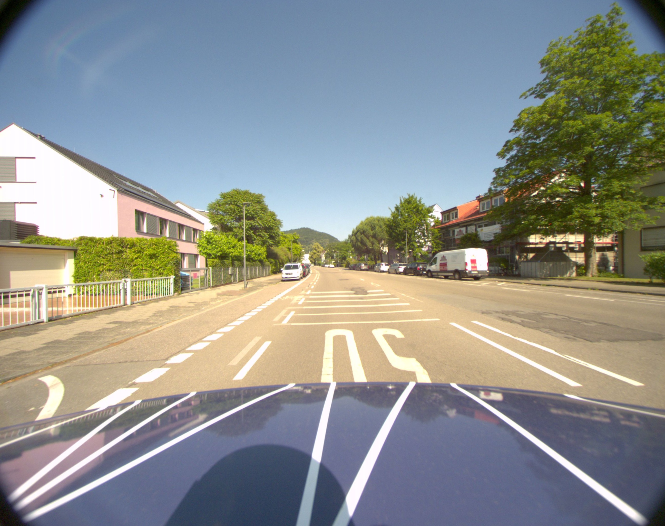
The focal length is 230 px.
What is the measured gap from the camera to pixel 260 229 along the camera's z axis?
2908 centimetres

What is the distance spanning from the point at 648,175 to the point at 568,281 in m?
9.44

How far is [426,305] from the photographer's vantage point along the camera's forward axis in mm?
8550

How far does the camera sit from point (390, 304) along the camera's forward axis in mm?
8874

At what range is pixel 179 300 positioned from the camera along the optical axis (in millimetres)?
11119

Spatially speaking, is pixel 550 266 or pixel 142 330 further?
pixel 550 266

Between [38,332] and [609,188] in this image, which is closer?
[38,332]

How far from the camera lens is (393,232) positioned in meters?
38.8

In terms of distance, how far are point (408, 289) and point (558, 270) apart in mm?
13427

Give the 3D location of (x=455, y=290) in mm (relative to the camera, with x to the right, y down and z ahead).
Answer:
(6549, 1357, 12614)

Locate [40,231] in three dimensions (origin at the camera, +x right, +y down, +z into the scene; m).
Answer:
(-18.85, -2.21, 14.99)

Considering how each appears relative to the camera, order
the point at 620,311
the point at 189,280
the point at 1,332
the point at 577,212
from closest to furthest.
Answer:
the point at 1,332, the point at 620,311, the point at 189,280, the point at 577,212

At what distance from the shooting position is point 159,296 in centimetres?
1082

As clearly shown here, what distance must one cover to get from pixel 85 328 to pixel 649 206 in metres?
27.2

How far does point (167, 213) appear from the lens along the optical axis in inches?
826

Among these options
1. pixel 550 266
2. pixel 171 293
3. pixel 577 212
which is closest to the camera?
pixel 171 293

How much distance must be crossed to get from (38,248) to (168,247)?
4769mm

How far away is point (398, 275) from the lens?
26.4 metres

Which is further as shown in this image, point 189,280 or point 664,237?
point 664,237

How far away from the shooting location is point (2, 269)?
9.29 meters

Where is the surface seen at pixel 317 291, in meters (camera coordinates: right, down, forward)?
(-0.95, 1.54, 13.74)

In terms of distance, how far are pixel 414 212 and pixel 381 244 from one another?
38.1ft

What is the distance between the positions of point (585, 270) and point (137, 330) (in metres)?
27.0
